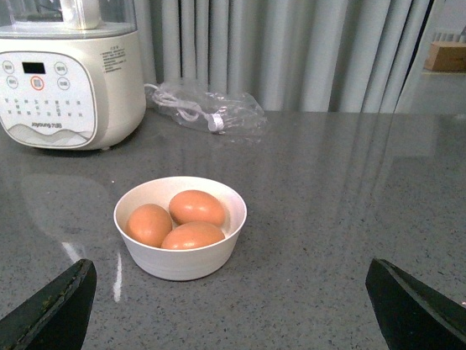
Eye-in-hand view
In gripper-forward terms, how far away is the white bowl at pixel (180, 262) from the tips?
12.5 centimeters in the pointing direction.
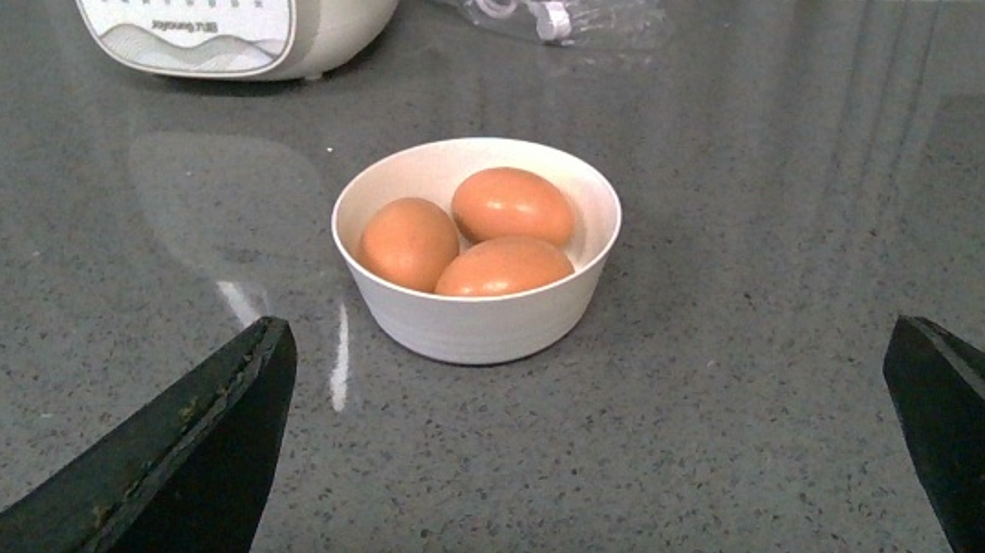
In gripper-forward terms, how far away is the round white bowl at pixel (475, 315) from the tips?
12.5 centimeters in the pointing direction.
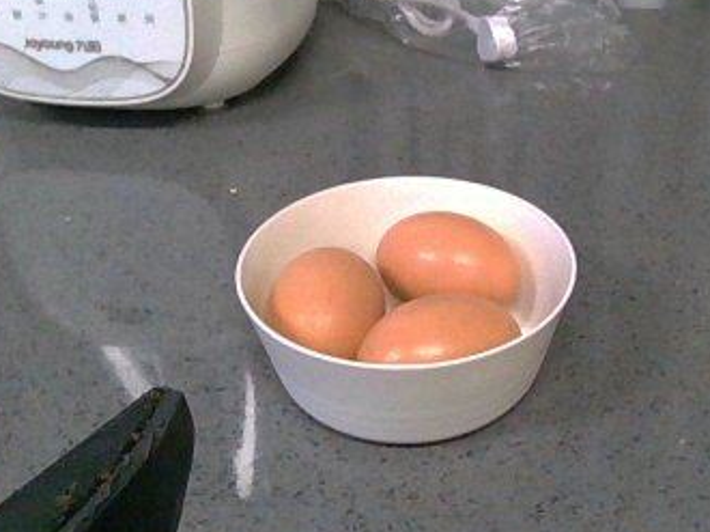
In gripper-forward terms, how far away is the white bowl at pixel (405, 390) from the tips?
12.4 centimeters in the pointing direction.
